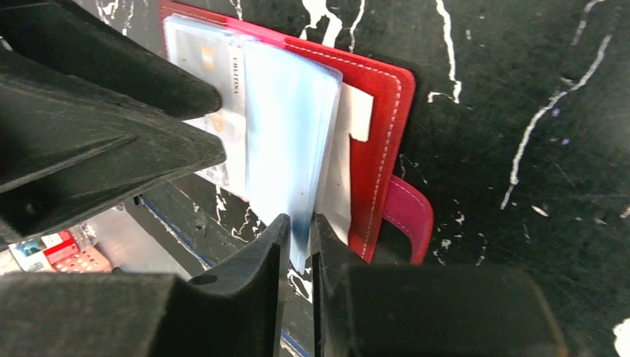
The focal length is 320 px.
In the gripper's forward direction, the gap from the tips to the red wallet measures 1.8 cm.
Relative to my fingers, the red wallet is on my right.
